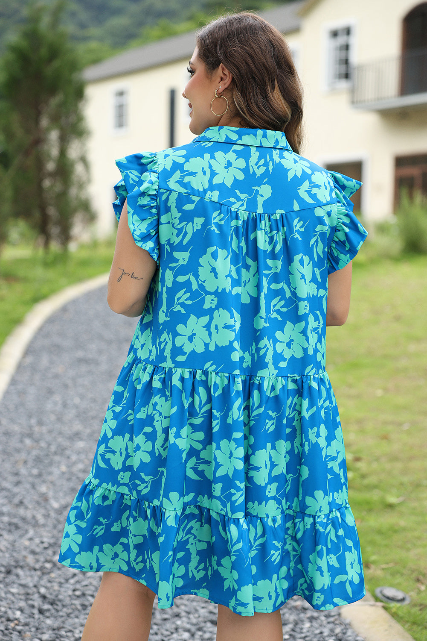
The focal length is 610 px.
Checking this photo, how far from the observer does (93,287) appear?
28.8 feet

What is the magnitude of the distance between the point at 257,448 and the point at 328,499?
0.70 ft

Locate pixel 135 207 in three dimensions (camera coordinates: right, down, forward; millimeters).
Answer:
(-159, -231, 1238)

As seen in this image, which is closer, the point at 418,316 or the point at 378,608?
the point at 378,608

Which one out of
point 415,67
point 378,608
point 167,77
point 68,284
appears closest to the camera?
point 378,608

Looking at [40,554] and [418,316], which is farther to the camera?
[418,316]

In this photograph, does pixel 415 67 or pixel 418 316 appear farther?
pixel 415 67

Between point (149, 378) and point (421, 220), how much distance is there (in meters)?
9.91

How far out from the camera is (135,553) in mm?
1344

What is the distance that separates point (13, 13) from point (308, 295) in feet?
110

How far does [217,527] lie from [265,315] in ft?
1.52

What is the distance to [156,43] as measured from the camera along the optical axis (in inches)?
956

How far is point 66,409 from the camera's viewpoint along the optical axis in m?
4.46

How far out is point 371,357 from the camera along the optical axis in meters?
5.84

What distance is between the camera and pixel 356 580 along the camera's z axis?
1.38m

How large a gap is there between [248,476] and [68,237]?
9918 mm

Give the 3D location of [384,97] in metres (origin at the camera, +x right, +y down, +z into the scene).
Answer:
(4.34, -5.64, 15.33)

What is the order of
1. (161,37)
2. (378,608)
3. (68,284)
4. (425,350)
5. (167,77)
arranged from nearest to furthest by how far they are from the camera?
1. (378,608)
2. (425,350)
3. (68,284)
4. (167,77)
5. (161,37)

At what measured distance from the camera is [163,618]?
2.15 m

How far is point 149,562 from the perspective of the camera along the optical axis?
132 cm

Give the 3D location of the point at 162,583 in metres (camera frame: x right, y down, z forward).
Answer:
(-0.11, 0.54, 1.25)

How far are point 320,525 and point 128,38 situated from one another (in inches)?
1792

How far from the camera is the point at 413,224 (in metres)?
10.4
